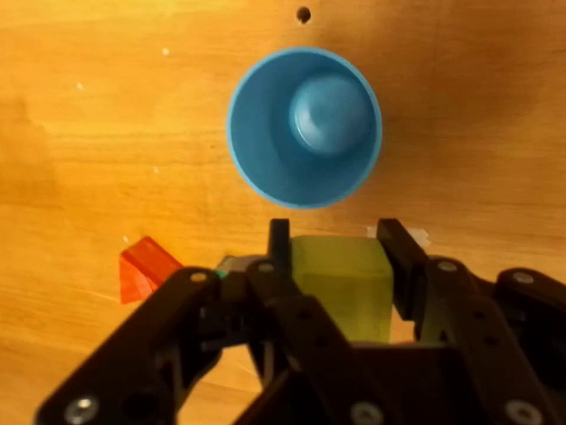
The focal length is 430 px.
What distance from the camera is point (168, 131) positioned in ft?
1.109

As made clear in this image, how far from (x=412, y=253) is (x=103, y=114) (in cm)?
29.8

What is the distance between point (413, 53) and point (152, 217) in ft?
0.781

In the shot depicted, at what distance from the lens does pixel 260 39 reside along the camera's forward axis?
0.295m

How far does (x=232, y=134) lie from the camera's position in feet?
0.736

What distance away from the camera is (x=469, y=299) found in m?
0.106

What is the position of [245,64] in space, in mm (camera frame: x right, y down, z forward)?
(-27, -104, 304)

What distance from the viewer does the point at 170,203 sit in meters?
0.357

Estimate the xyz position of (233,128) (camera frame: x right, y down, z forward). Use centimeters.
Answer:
(-2.6, -4.4, 22.5)

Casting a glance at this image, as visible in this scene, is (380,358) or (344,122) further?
(344,122)

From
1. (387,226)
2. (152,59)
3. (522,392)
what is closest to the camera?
(522,392)

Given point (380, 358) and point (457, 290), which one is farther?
point (457, 290)

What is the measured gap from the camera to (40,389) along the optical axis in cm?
48.7

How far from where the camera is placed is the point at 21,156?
39.1 centimetres

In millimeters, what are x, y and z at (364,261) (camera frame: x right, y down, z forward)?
(27, 17, 148)

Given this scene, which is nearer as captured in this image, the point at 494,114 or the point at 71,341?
the point at 494,114

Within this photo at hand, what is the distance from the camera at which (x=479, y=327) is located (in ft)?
0.312

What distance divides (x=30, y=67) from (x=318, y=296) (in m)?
0.348

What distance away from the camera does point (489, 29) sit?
25.6 cm

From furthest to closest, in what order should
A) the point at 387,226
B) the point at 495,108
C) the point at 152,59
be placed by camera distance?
the point at 152,59 > the point at 495,108 > the point at 387,226

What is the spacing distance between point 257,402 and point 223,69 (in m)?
0.270

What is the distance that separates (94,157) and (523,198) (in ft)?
1.074

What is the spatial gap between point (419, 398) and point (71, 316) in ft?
1.424
